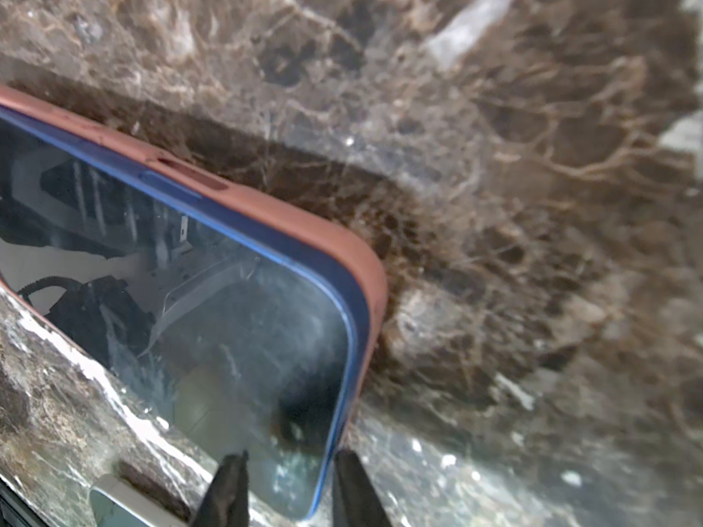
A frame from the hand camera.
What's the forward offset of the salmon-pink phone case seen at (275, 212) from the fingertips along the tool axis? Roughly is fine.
Looks like 2 centimeters.

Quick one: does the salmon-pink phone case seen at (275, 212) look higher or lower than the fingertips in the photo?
The salmon-pink phone case seen at (275, 212) is higher in the photo.

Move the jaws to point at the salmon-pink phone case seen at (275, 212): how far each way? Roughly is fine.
Move 0 centimeters to the left and 5 centimeters up to align with the salmon-pink phone case seen at (275, 212).

